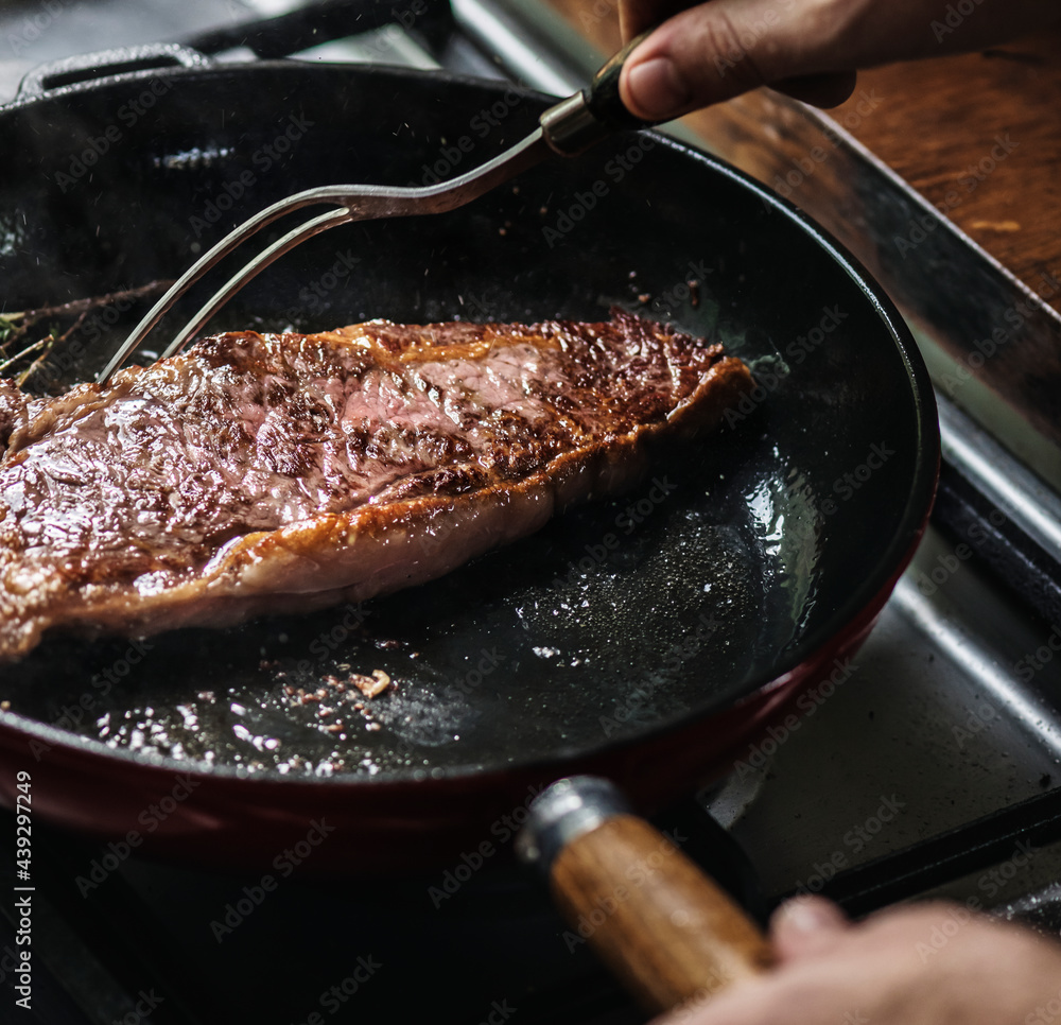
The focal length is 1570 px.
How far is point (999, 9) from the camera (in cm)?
37.4
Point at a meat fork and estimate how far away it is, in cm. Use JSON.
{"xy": [398, 203], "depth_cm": 42.6}
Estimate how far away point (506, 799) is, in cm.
31.6
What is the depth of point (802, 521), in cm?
45.3
